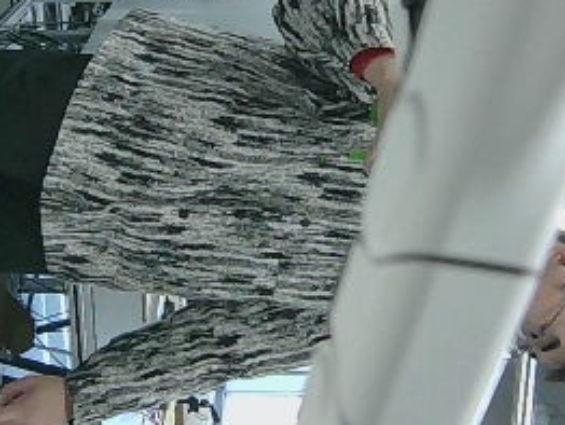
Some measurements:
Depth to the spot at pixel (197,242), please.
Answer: 1.5 m
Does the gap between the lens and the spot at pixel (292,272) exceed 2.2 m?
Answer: no
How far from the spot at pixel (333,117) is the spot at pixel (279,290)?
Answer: 0.3 m
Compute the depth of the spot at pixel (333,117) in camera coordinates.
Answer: 1.5 m
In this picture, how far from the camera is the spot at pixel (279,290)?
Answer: 1.5 m
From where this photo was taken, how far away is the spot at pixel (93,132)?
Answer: 1.4 m
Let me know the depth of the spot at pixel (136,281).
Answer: 1.5 m
